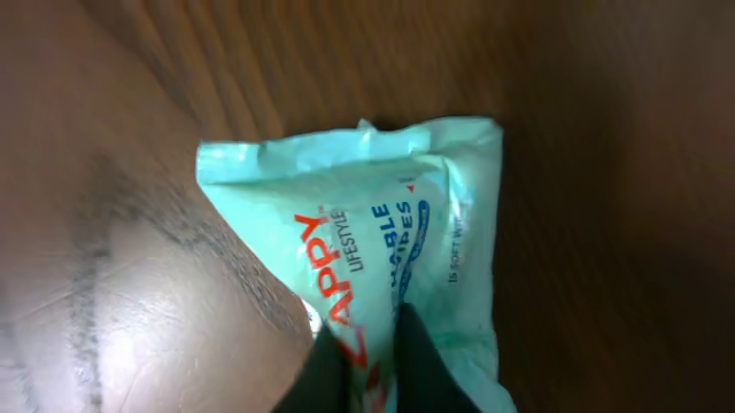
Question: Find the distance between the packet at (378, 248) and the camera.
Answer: About 8.7 centimeters from the camera.

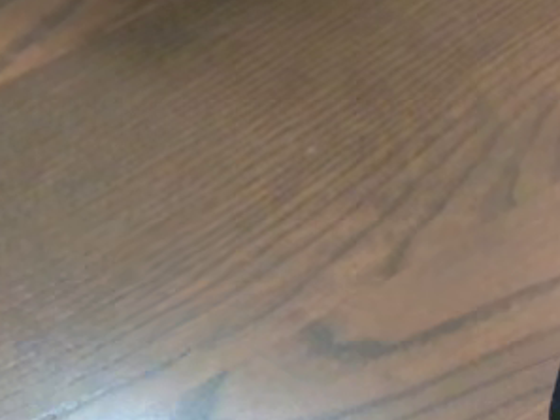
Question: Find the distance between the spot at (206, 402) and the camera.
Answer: About 30.6 centimeters from the camera.

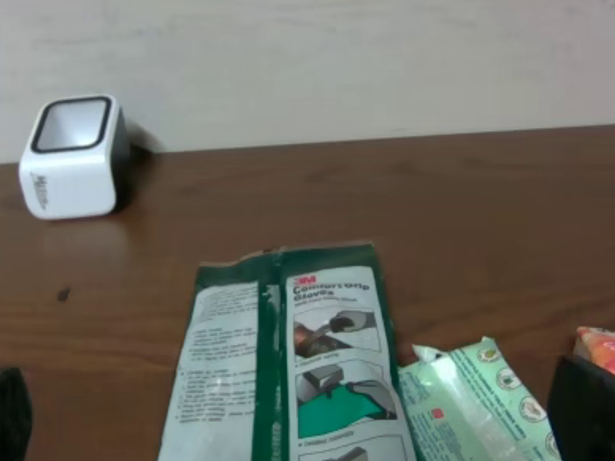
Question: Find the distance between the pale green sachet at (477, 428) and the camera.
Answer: About 25.4 centimeters from the camera.

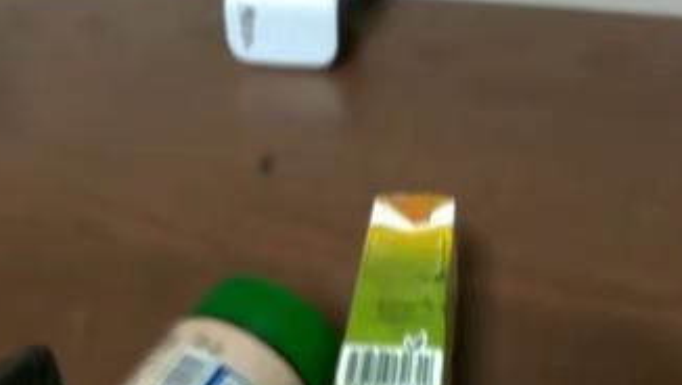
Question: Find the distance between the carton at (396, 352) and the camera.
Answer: About 24.9 centimeters from the camera.

